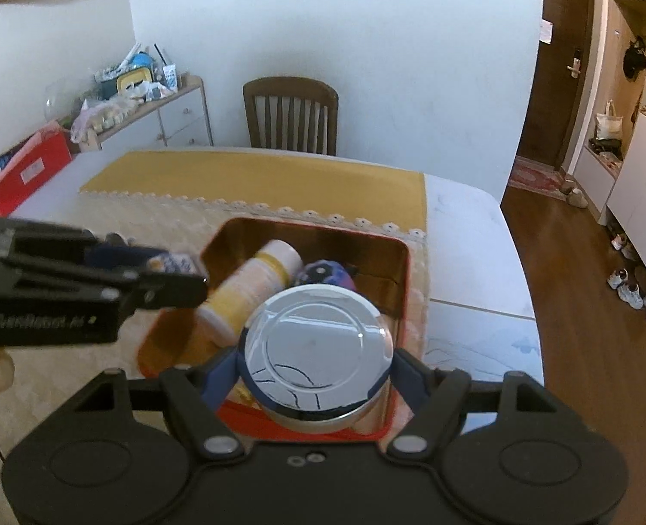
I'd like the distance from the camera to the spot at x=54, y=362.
24.4cm.
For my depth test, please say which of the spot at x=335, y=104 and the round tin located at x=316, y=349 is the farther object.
The spot at x=335, y=104.
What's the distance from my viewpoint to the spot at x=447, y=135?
107.0cm.
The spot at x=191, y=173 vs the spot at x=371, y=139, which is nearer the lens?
The spot at x=191, y=173.
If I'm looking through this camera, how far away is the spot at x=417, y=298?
31.4cm.
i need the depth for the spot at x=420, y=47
87.7cm.
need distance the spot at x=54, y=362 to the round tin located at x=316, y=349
32.1cm.
